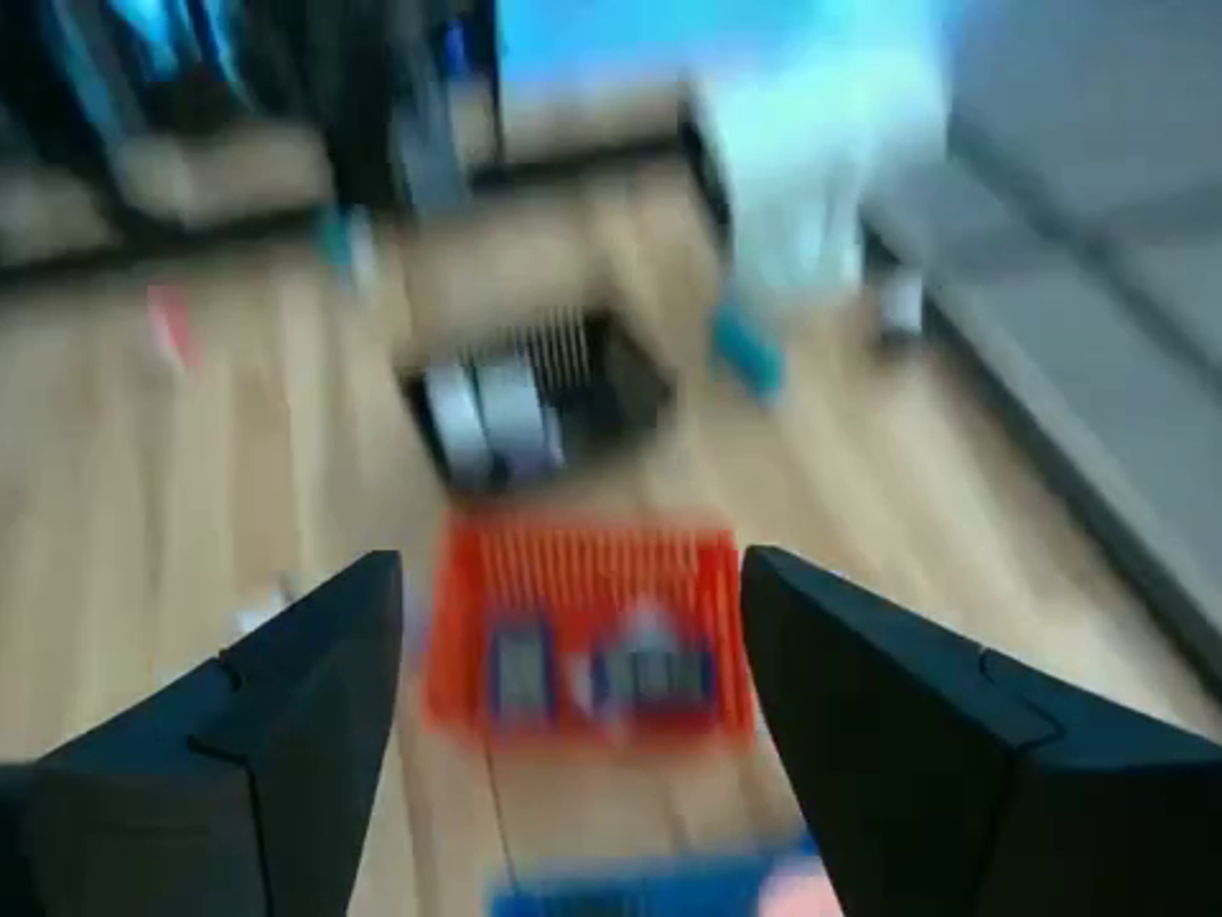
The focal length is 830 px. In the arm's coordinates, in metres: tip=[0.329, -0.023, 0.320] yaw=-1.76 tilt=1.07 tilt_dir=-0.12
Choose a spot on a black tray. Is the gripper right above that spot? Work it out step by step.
Black tray: at (540, 403)
Going straight down, the gripper lands: below the image
Error right in the image ≈ -0.029 m
Error up in the image ≈ 0.327 m
Image right, in the arm's axes = (cos(yaw), sin(yaw)) = (cos(-1.76), sin(-1.76)) = (-0.188, -0.982)
Image up, in the arm's axes = (-sin(yaw), cos(yaw)) = (0.982, -0.188)
Move = error right × image right + error up × image up = -0.029 × (-0.188, -0.982) + 0.327 × (0.982, -0.188) = (0.327, -0.033) m
Target = tip + move = (0.329, -0.023) + (0.327, -0.033) = (0.656, -0.056) m
Length of the move = √(0.327² + (-0.033)²) = 0.329 m
Lined up (within 0.02 m)? 0.329 ≥ 0.02, so no
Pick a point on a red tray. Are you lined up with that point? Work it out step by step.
Red tray: at (586, 632)
Going straight down, the gripper lands: below the image
Error right in the image ≈ -0.010 m
Error up in the image ≈ 0.166 m
Image right, in the arm's axes = (cos(yaw), sin(yaw)) = (cos(-1.76), sin(-1.76)) = (-0.188, -0.982)
Image up, in the arm's axes = (-sin(yaw), cos(yaw)) = (0.982, -0.188)
Move = error right × image right + error up × image up = -0.010 × (-0.188, -0.982) + 0.166 × (0.982, -0.188) = (0.165, -0.021) m
Target = tip + move = (0.329, -0.023) + (0.165, -0.021) = (0.494, -0.044) m
Length of the move = √(0.165² + (-0.021)²) = 0.166 m
Lined up (within 0.02 m)? 0.166 ≥ 0.02, so no
